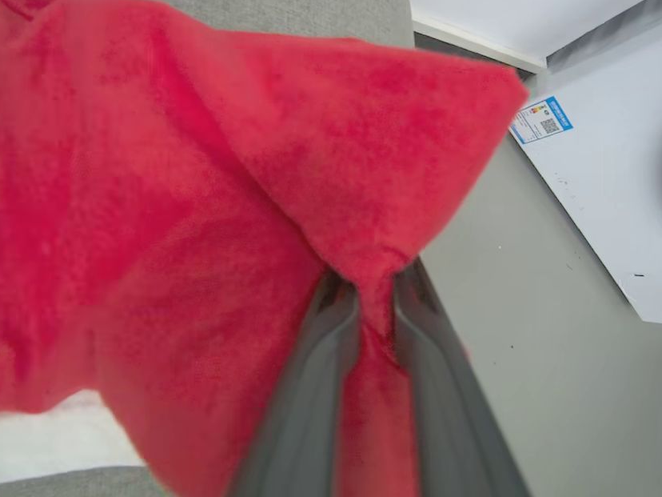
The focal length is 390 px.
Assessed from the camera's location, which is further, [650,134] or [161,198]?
[650,134]

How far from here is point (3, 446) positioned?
0.436ft

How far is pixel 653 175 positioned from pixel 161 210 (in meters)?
0.715

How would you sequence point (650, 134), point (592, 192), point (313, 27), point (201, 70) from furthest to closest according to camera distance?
point (592, 192), point (650, 134), point (313, 27), point (201, 70)

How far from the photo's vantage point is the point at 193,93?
0.402 ft

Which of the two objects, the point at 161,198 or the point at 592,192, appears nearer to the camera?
the point at 161,198

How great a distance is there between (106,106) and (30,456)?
116mm

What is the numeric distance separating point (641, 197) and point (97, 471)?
751 millimetres

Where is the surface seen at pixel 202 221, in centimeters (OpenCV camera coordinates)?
(-4.0, -0.9, 12.7)

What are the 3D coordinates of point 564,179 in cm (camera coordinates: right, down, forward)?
(41.8, -12.3, 65.5)

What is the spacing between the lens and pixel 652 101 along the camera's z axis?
0.521 metres

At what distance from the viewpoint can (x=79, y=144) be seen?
4.89 inches

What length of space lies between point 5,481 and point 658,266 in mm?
850

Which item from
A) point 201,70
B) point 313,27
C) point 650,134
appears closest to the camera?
point 201,70

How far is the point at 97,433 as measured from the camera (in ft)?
0.467

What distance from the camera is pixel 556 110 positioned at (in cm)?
61.2

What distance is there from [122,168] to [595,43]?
0.765m

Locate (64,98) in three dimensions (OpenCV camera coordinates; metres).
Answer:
(-0.080, -0.045, 0.122)

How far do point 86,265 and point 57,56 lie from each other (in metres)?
0.063

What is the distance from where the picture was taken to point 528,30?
0.595 meters

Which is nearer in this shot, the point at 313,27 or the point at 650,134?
the point at 313,27

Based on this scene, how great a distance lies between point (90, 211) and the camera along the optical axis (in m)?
0.127

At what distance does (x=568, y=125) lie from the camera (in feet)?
2.006
